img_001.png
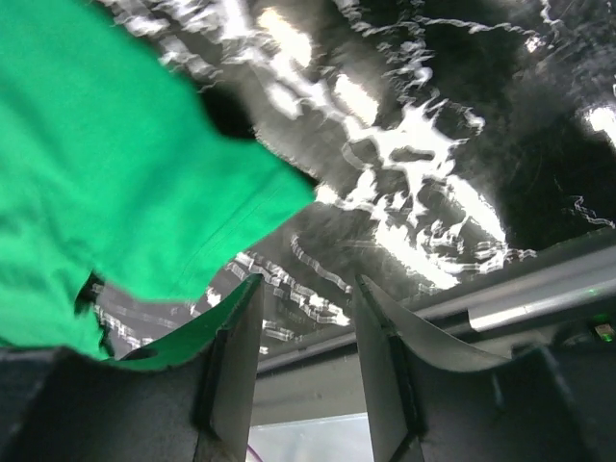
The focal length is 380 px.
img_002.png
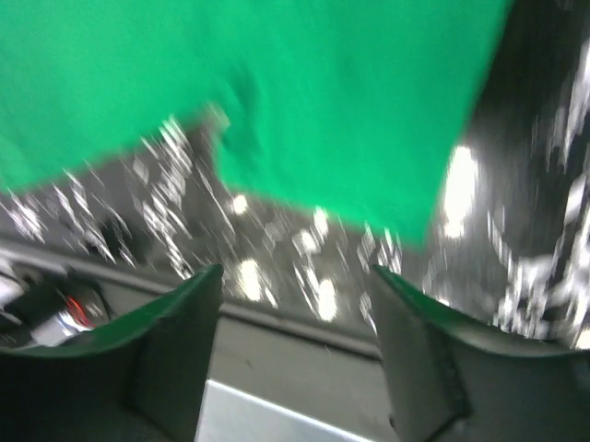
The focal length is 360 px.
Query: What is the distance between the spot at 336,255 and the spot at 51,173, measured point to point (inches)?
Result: 13.6 in
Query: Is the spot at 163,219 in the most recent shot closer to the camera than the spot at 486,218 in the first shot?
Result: No
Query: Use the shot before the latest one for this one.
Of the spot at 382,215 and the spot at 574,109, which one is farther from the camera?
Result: The spot at 382,215
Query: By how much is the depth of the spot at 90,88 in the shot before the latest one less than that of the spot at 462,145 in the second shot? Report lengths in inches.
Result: 2.7 in
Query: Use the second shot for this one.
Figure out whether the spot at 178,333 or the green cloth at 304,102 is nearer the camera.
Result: The spot at 178,333
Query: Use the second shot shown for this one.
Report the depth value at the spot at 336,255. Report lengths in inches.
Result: 11.8 in
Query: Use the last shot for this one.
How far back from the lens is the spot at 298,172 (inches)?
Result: 10.9 in
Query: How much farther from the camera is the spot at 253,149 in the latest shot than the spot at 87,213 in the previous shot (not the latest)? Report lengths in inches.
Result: 2.7 in
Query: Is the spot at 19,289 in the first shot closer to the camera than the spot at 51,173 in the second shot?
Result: Yes
